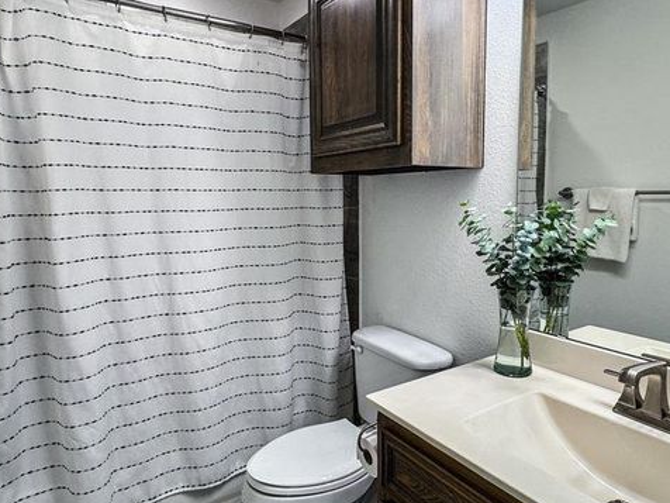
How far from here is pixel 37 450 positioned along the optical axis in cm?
155

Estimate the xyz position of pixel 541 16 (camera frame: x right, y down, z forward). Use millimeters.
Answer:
(571, -651, 1217)

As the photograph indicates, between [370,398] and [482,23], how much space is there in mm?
1112

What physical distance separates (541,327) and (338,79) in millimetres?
990

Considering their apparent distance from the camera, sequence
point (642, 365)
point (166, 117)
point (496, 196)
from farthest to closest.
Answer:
point (166, 117), point (496, 196), point (642, 365)

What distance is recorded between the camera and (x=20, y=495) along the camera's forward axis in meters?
1.54

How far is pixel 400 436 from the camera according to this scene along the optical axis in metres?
1.04

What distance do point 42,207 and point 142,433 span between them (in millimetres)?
884

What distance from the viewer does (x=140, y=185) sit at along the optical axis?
5.25 ft

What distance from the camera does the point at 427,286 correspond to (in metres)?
1.65

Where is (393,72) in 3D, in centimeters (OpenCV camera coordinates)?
(16, -50, 123)

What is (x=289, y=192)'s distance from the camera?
1.91m

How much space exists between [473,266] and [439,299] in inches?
7.8

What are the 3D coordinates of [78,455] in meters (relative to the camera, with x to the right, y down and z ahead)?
(-0.87, 0.69, 1.56)

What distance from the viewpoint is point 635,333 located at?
1.10 m

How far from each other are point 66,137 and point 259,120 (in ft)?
2.23

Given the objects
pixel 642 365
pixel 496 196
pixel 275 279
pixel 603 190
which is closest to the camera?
pixel 642 365

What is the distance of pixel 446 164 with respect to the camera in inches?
51.1

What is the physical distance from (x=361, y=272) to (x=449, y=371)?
2.72 feet

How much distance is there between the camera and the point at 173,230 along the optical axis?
5.49ft

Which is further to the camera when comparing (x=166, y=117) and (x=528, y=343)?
(x=166, y=117)

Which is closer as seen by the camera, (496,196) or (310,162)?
(496,196)

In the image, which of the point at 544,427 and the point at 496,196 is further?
the point at 496,196
